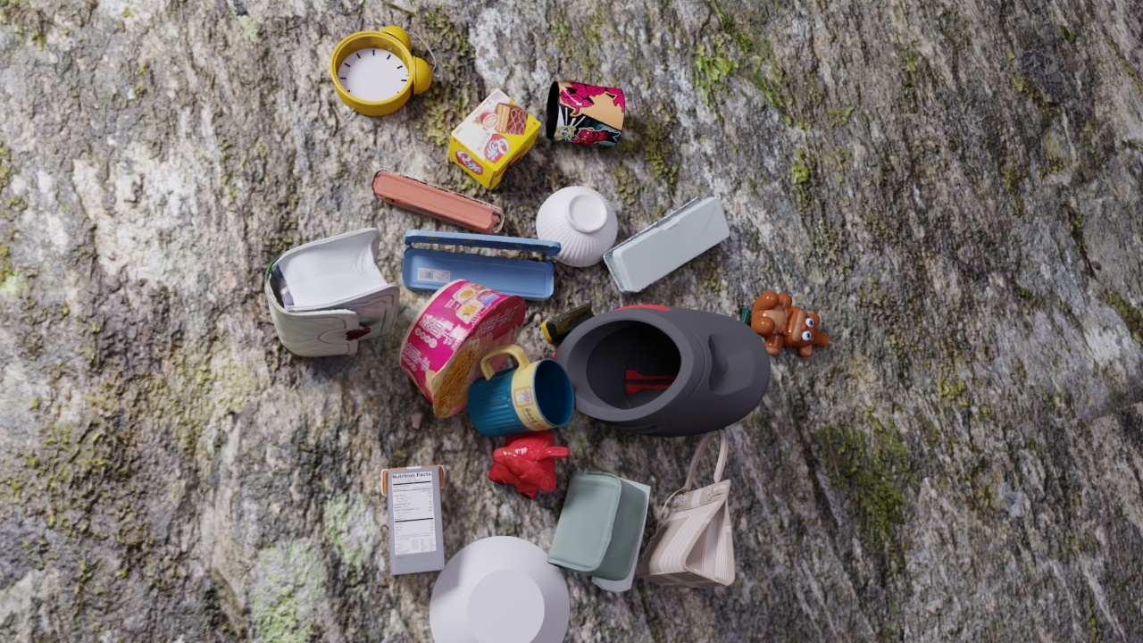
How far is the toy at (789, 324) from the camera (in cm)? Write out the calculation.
Edges: (749, 323), (819, 323)
Actual span: about 10.2 cm
Span in the image = 819 - 749 = 70 px
Focal length: about 820 px
Distance from the camera = focal length * actual span / span in the image = 820 * 10.2 / 70 = 119.5 cm
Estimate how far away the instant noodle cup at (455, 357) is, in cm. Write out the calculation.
Edges: (522, 298), (434, 415)
Actual span: about 18.1 cm
Span in the image = sqrt((522 - 434)^2 + (415 - 298)^2) = 146 px
Distance from the camera = focal length * actual span / span in the image = 820 * 18.1 / 146 = 101.7 cm
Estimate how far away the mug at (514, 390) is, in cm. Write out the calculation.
Edges: (467, 398), (574, 397)
Actual span: about 13.0 cm
Span in the image = sqrt((574 - 467)^2 + (398 - 397)^2) = 107 px
Distance from the camera = focal length * actual span / span in the image = 820 * 13.0 / 107 = 99.6 cm
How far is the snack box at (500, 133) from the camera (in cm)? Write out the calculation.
Edges: (520, 106), (463, 169)
Actual span: about 12.0 cm
Span in the image = sqrt((520 - 463)^2 + (169 - 106)^2) = 85 px
Distance from the camera = focal length * actual span / span in the image = 820 * 12.0 / 85 = 115.8 cm
